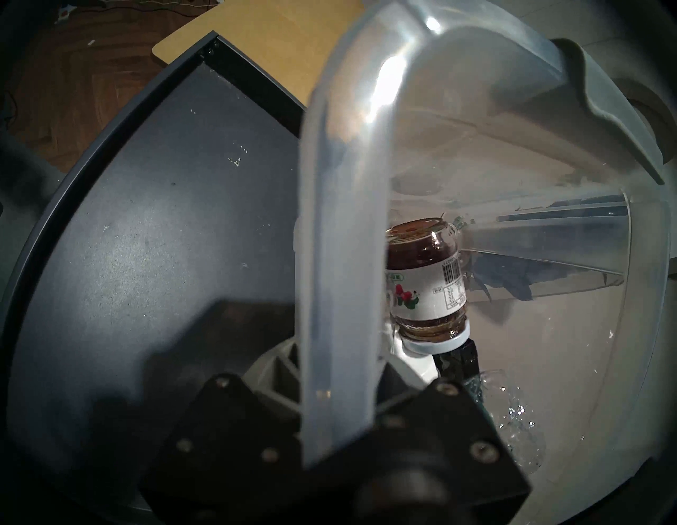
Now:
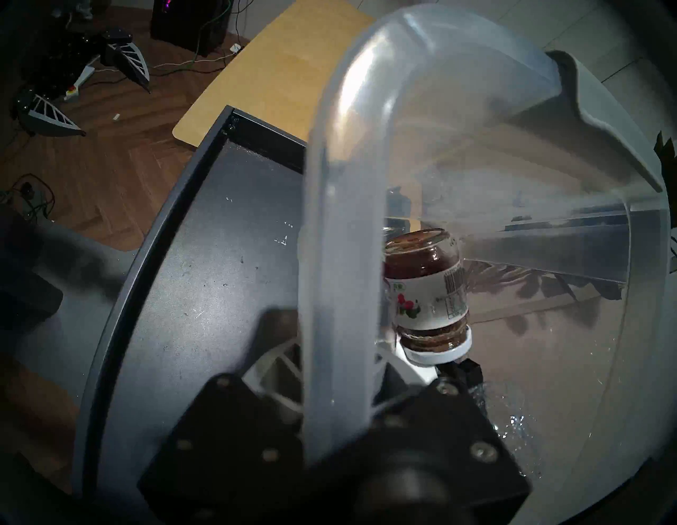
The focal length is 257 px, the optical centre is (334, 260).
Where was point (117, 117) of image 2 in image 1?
[91, 43]
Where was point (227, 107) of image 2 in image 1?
[211, 32]
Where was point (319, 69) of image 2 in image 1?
[300, 32]
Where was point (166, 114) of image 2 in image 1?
[139, 47]
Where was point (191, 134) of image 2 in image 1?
[169, 53]
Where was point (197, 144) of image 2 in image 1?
[168, 62]
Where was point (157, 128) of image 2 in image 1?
[126, 58]
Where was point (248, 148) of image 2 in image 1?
[220, 74]
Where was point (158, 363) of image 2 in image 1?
[96, 242]
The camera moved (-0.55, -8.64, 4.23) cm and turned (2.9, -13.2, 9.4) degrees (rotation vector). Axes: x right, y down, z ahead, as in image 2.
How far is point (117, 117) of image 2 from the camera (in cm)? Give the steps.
Match in image 1: (91, 43)
Lens distortion: too large to triangulate
Depth: about 104.3 cm
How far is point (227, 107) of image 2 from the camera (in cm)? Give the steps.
Match in image 1: (211, 32)
Lens distortion: too large to triangulate
Depth: about 36.5 cm
